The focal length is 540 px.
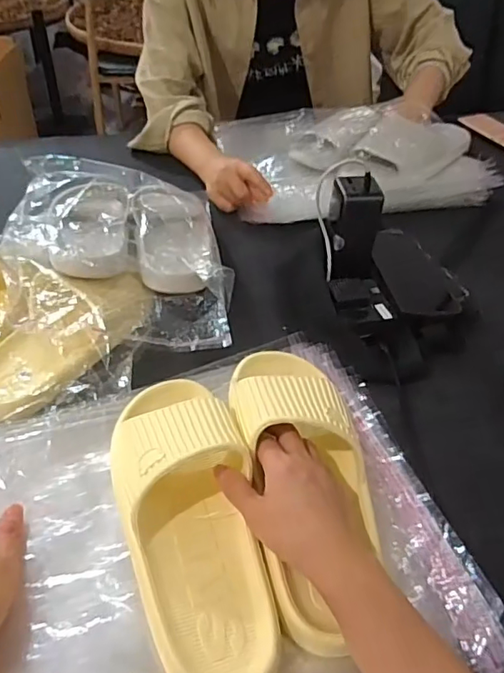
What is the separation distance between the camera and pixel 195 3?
1028mm

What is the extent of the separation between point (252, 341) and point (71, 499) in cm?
28.4

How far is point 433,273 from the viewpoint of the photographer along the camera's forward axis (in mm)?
672

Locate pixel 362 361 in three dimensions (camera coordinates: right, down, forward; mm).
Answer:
(117, 27, 577)

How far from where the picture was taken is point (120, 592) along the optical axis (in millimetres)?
396

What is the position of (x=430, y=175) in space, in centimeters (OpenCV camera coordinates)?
(27.9, -25.2, 85.0)

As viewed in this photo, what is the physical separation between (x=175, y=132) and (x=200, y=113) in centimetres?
6.2

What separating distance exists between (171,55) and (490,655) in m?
1.034

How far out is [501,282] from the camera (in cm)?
73.4

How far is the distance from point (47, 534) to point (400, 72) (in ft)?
3.527

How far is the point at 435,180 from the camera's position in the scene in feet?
2.787

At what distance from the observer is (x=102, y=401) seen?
51.8cm

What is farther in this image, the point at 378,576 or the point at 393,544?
the point at 393,544

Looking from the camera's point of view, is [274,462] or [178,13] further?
[178,13]

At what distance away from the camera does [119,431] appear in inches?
18.70

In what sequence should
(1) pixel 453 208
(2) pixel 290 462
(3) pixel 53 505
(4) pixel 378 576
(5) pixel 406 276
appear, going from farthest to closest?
1. (1) pixel 453 208
2. (5) pixel 406 276
3. (3) pixel 53 505
4. (2) pixel 290 462
5. (4) pixel 378 576

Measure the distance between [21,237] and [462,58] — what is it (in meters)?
0.875

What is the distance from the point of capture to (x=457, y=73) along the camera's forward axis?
1.014 meters

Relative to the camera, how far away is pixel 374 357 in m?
0.582

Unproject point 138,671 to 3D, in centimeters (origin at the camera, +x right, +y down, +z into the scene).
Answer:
(-7.7, 22.6, 36.1)

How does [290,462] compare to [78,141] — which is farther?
[78,141]

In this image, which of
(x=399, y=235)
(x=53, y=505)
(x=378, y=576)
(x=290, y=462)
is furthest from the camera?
(x=399, y=235)

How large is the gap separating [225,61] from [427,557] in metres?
1.031
